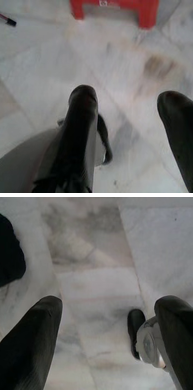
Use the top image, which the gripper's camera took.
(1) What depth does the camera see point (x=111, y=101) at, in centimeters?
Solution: It's roughly 63.6 centimeters from the lens.
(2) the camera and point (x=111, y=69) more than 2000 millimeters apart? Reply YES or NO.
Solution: NO.
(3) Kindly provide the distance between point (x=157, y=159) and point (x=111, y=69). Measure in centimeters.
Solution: I'd say 38.8 centimeters.
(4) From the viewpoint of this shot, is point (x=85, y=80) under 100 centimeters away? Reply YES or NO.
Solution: YES.
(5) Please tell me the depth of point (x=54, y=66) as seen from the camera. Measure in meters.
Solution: The depth is 0.678 meters.
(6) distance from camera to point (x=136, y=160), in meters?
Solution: 0.607 meters, roughly.
